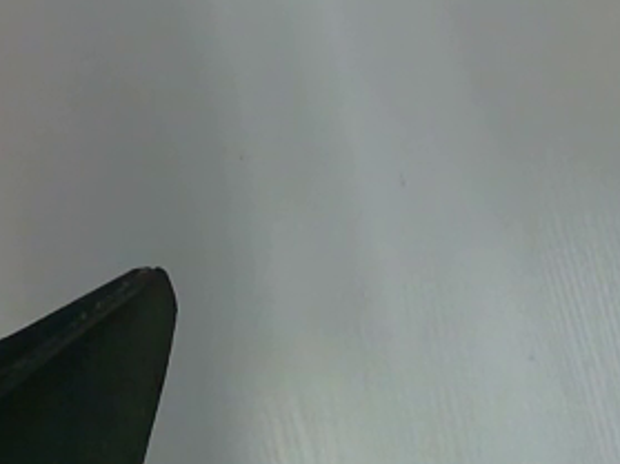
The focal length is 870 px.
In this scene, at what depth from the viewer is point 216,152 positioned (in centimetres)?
45.4

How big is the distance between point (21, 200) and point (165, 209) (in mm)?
69

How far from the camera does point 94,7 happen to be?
454mm

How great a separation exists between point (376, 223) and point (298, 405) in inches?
3.98

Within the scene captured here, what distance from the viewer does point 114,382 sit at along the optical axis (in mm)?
128

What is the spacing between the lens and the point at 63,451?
11.2 centimetres

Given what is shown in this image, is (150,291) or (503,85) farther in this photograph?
(503,85)

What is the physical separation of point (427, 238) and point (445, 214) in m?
0.016

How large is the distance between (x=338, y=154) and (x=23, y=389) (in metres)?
0.366

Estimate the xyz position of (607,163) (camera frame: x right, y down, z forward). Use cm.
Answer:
(16.8, -3.9, 47.3)

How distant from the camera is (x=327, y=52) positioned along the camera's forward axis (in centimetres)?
46.3

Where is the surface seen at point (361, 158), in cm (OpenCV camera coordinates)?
(2.8, -3.9, 46.0)

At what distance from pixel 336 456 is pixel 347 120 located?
17.3 cm

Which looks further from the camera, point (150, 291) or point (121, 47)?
point (121, 47)

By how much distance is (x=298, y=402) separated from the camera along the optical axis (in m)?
0.449

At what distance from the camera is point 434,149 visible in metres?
0.464

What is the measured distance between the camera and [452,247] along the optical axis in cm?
46.1

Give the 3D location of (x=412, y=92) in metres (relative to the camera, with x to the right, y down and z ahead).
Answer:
(0.056, -0.076, 0.466)

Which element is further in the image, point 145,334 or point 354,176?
point 354,176

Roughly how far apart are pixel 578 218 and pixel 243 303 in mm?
188

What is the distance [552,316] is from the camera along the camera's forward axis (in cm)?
46.3
